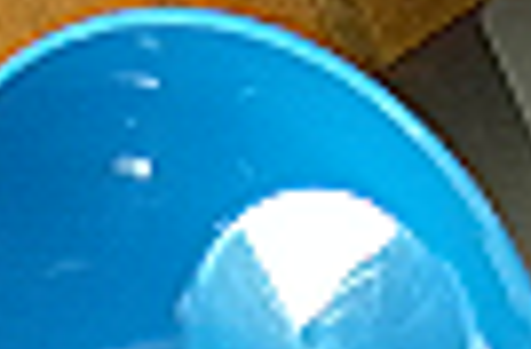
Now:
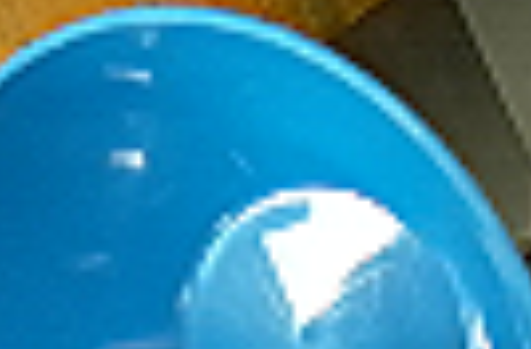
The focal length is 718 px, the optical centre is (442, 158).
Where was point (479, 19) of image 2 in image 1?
[510, 60]
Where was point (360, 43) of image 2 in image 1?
[398, 79]
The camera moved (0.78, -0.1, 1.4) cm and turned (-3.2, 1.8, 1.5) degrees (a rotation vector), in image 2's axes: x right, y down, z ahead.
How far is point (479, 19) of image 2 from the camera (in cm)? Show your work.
Same point in image 1: (510, 60)
Lens distortion: small
Without the rotation = (510, 60) rotated by (3.2, -1.8, -1.5) degrees = (485, 18)
Disparity in x = 485 − 479 = 6 px, too small to triangulate
Estimated depth ≈ 51.0 cm
